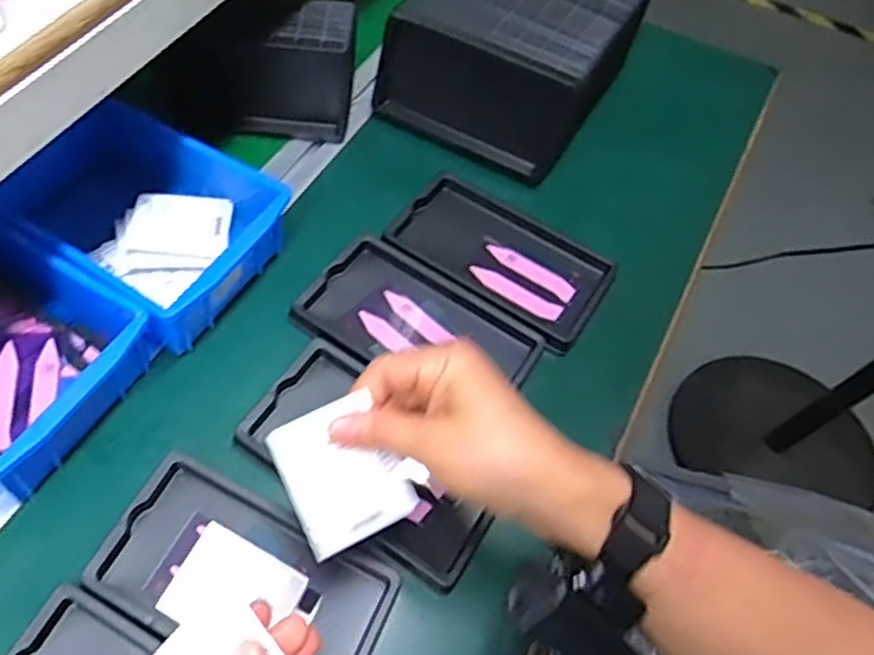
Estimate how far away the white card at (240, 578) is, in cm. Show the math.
Opposite edges: (190, 549), (294, 611)
Real size: about 7.0 cm
Size in pixels = sqrt((294 - 190)^2 + (611 - 549)^2) = 121 px
Focal length: about 740 px
Distance from the camera = focal length * real size / size in pixels = 740 * 7.0 / 121 = 42.8 cm
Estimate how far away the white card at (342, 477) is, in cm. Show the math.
Opposite edges: (319, 407), (379, 532)
Real size: about 7.2 cm
Size in pixels = sqrt((379 - 319)^2 + (532 - 407)^2) = 139 px
Distance from the camera = focal length * real size / size in pixels = 740 * 7.2 / 139 = 38.3 cm
